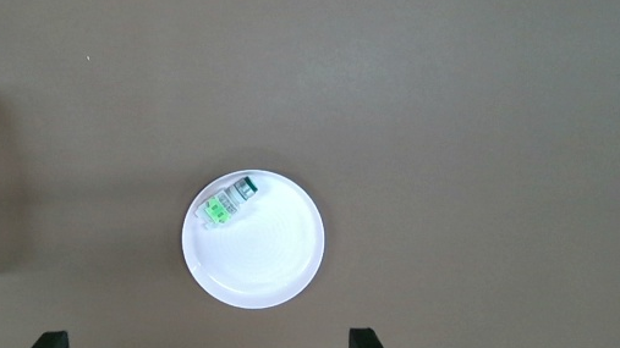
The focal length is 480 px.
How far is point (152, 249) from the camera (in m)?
0.636
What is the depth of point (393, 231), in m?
0.620
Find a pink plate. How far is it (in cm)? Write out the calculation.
Location: (269, 264)
Endpoints: (181, 239), (324, 239)
Size in pixels = 324 − 181 = 143 px
True size ≈ 18.6 cm
Depth = focal length × true size ÷ size in pixels = 480 × 18.6 ÷ 143 = 62.4 cm
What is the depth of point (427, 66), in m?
0.595
